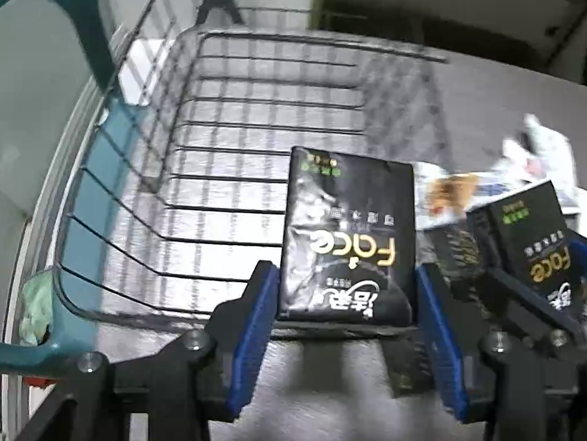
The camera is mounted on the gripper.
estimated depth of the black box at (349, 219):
13.6 centimetres
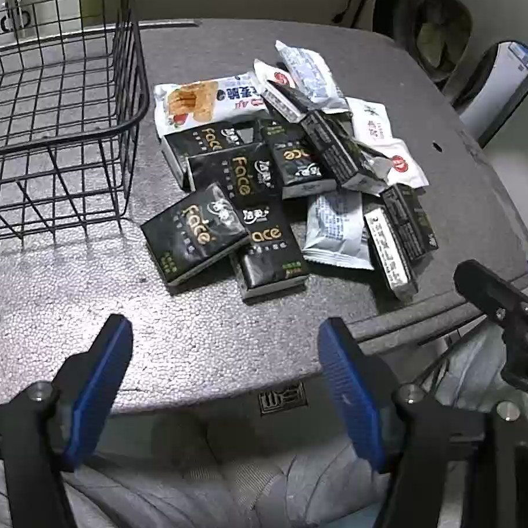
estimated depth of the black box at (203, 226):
24.8 centimetres
